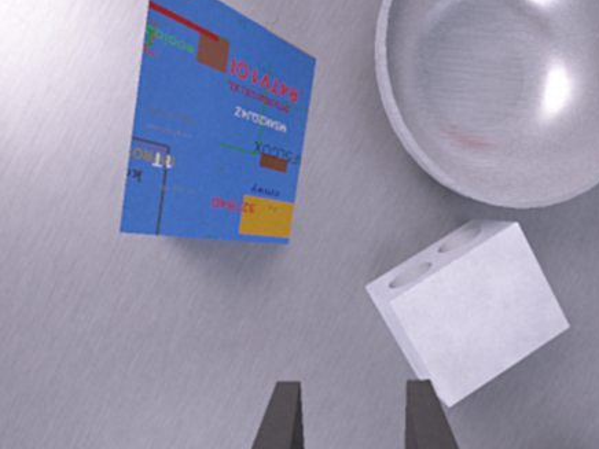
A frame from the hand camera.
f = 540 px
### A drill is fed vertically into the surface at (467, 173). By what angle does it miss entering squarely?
approximately 53 deg

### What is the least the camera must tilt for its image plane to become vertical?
approximately 83 deg

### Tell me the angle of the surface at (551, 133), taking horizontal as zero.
approximately 47 deg

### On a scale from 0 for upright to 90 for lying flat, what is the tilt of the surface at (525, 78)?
approximately 83 deg

